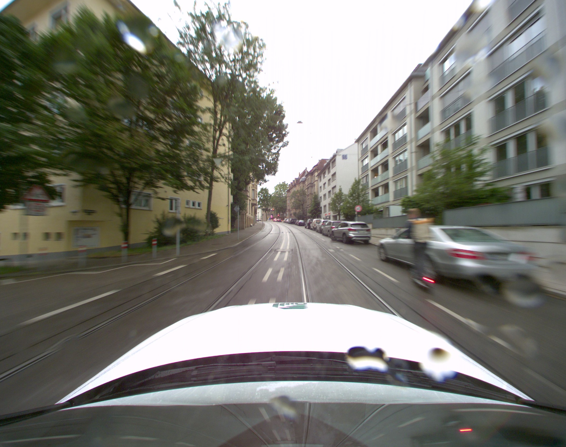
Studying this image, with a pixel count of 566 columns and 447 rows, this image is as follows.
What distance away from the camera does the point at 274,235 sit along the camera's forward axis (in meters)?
22.8

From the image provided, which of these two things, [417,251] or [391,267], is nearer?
[417,251]

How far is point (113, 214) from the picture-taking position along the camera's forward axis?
14082 mm

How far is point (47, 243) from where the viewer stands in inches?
536

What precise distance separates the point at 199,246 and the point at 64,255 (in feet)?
25.4

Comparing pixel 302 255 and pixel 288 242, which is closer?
pixel 302 255

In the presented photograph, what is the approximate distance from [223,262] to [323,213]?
50077mm

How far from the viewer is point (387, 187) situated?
28127 mm

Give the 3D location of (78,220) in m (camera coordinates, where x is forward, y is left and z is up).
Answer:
(13.10, 12.87, 0.08)

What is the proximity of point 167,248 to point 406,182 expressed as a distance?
76.6 ft

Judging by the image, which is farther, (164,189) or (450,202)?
(164,189)

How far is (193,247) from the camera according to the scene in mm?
13370

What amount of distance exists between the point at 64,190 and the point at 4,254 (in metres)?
8.01

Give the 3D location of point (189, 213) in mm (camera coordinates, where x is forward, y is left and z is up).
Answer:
(20042, 9193, 842)

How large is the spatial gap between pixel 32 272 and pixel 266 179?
29919mm

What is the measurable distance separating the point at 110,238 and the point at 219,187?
40.7ft

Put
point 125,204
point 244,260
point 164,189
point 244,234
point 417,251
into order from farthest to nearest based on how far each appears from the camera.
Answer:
point 244,234, point 164,189, point 125,204, point 244,260, point 417,251

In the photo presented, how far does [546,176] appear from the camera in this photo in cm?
1015

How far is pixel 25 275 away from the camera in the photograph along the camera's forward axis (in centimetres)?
806

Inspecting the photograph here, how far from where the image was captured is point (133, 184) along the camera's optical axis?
13.1 meters

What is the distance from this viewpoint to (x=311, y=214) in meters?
59.0

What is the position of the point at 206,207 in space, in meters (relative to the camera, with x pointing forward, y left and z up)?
(22.42, 8.53, 1.60)

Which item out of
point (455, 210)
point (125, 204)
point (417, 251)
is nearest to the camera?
point (417, 251)
